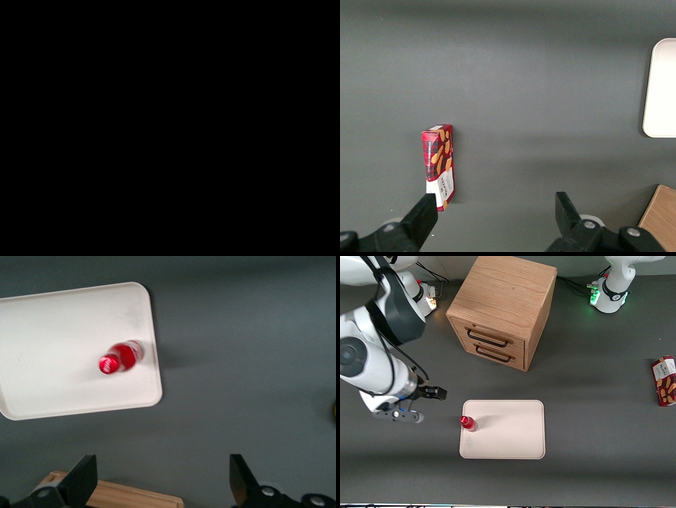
- I'd like the distance from the camera to the bottle near x=120, y=356. Tell me briefly.
- The depth is 13.5 in.
- I want to know how far the surface at x=87, y=494 is from the camera. Tell me briefly.
- It's roughly 4.9 in from the lens.
- What's the depth of the surface at x=272, y=327 in this frame? Tell me briefly.
- Roughly 18.8 in from the viewpoint.
- I want to know how far the surface at x=175, y=434 is from the camera. Tell me briefly.
- 21.3 in.
